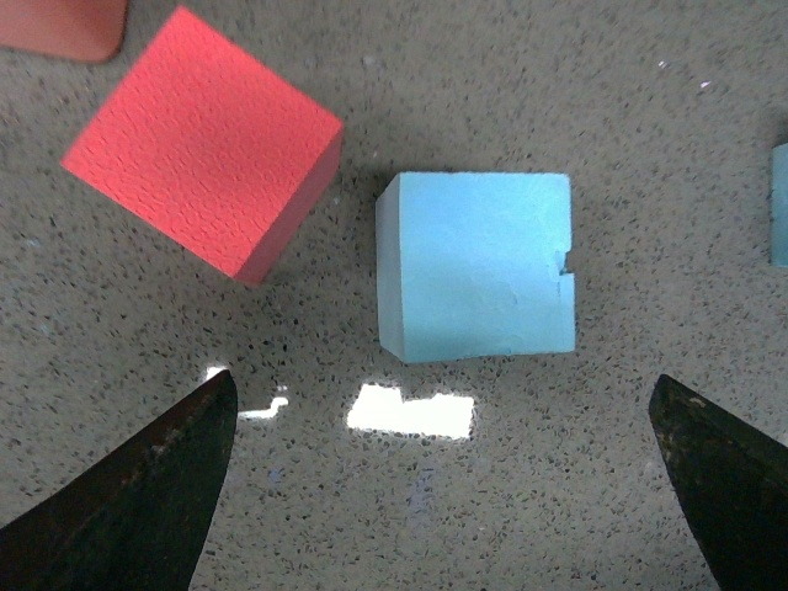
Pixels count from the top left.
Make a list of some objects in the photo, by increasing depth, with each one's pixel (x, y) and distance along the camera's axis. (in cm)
- red foam cube: [200, 139], 14.4 cm
- blue foam cube: [469, 264], 15.8 cm
- blue foam cube: [779, 176], 24.1 cm

